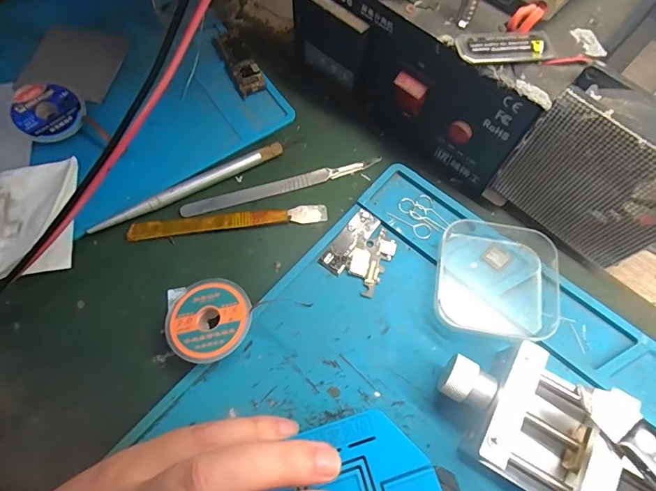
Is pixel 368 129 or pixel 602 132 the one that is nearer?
pixel 602 132

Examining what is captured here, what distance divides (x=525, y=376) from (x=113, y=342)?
21.3cm

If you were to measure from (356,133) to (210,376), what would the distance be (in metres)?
0.180

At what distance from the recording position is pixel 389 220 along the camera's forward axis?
9.69 inches

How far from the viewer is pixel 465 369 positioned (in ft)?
0.630

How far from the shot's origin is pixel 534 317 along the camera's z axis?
22.0cm

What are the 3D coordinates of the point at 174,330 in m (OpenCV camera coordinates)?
(-0.082, 0.045, 0.215)

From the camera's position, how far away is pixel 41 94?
0.859ft

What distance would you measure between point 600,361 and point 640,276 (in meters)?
0.064

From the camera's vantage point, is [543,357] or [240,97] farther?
[240,97]

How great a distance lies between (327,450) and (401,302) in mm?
94

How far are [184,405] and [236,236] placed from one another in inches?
3.87

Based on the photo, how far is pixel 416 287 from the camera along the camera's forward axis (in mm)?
233

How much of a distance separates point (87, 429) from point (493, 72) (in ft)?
0.867

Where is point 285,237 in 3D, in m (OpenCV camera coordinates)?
(-0.026, -0.005, 0.247)

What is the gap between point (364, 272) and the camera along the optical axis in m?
0.234

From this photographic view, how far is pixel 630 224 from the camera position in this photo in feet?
0.665

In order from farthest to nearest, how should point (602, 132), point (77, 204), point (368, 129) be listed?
point (368, 129) > point (77, 204) > point (602, 132)

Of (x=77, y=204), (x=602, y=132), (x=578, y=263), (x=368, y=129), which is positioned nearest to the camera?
(x=602, y=132)

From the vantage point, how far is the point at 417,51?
207mm

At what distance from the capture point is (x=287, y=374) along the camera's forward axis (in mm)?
215

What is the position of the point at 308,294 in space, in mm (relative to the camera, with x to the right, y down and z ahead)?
(-11, 28, 232)

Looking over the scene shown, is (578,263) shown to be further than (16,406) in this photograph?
Yes
